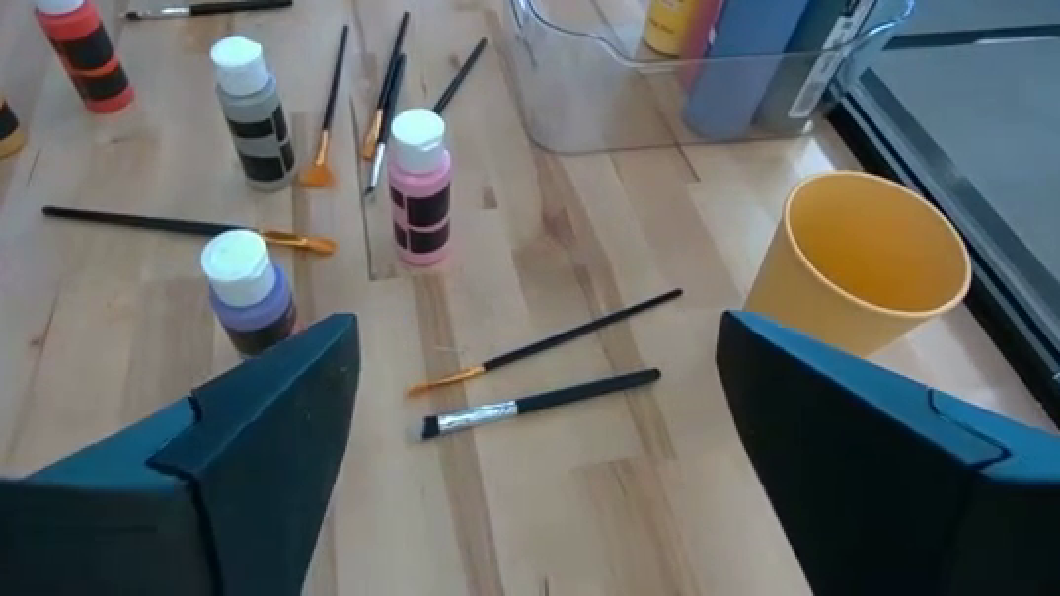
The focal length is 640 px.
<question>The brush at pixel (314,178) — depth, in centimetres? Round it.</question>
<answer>42</answer>
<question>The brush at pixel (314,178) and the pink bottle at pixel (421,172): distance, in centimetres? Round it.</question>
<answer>12</answer>
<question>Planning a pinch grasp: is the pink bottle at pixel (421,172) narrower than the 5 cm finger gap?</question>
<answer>Yes</answer>
